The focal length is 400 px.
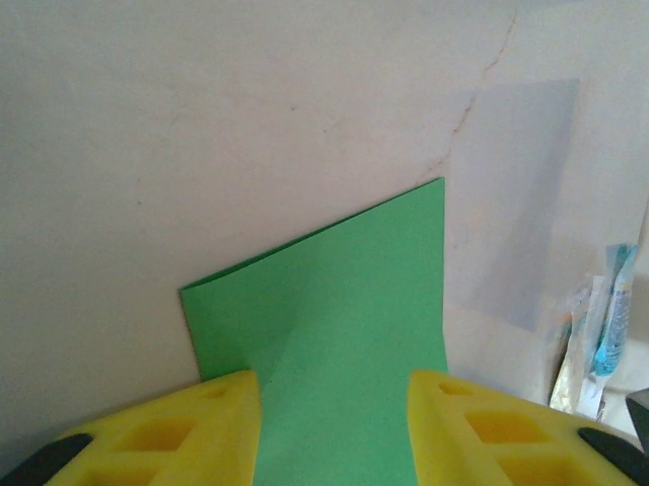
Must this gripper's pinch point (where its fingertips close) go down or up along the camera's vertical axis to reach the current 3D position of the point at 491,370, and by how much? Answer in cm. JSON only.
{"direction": "down", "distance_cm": 3.4}

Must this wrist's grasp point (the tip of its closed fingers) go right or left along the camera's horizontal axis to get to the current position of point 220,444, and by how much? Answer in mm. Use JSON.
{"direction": "left", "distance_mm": 19}

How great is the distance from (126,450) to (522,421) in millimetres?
65

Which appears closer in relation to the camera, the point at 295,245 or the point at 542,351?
the point at 295,245

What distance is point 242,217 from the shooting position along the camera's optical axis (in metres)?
0.084

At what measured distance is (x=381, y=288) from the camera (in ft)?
0.411

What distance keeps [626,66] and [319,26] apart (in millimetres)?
313

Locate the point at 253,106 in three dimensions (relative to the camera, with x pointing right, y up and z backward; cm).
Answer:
(-1.5, 2.7, -8.0)

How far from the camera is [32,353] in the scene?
62 mm

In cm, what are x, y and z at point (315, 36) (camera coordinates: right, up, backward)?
(-0.2, 4.6, -8.8)

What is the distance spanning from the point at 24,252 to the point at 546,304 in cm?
28.6

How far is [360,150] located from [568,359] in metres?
0.296

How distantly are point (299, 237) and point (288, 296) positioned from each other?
15mm

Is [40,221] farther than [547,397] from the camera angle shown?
No

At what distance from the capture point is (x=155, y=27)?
65mm

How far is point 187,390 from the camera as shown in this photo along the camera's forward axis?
0.080m

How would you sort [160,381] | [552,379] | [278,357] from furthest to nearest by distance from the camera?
[552,379], [278,357], [160,381]

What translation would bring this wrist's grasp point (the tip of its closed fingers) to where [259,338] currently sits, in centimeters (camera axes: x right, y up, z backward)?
(-1.7, 1.2, 0.0)

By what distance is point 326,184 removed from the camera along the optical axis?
99 mm

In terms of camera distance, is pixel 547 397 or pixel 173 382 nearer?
pixel 173 382

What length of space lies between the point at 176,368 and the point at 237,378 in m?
0.013

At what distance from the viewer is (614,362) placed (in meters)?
0.461

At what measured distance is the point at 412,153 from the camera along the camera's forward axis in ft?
0.401

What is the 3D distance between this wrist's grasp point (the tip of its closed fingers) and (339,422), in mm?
36

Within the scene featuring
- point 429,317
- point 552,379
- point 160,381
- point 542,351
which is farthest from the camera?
point 552,379

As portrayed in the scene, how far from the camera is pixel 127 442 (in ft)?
0.208

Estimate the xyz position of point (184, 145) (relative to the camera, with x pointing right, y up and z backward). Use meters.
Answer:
(-0.026, 0.018, -0.072)
